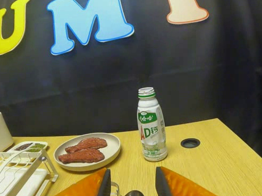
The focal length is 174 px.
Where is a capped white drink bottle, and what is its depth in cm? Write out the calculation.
Position in the image: (151, 124)
Endpoints: (137, 126), (164, 122)
Span in pixels = √((164 − 137)² + (126 − 122)²) = 27 px
Real span ≈ 6.0 cm
Depth = focal length × real span / span in pixels = 174 × 6.0 / 27 = 38.7 cm
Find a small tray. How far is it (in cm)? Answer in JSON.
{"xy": [29, 147], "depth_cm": 52.5}
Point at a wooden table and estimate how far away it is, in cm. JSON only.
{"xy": [224, 169], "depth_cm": 30.2}
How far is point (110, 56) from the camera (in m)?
0.601
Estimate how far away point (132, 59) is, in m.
0.597
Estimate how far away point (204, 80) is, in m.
0.595
